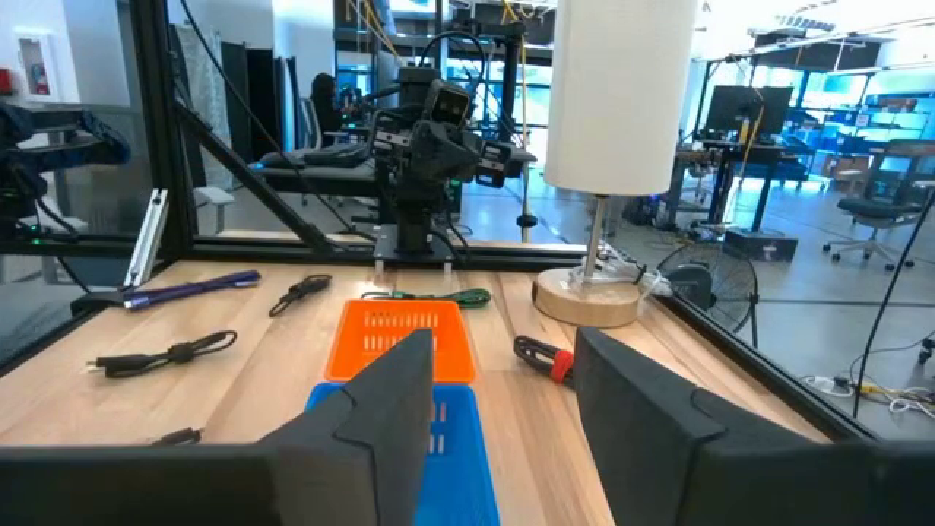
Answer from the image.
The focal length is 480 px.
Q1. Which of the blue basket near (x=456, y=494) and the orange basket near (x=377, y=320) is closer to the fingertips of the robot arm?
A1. the blue basket

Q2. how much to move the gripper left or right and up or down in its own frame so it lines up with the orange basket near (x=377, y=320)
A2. 9.8 cm left / 16.3 cm down

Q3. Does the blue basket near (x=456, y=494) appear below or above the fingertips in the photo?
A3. below

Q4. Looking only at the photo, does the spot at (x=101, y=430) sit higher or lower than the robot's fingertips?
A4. lower

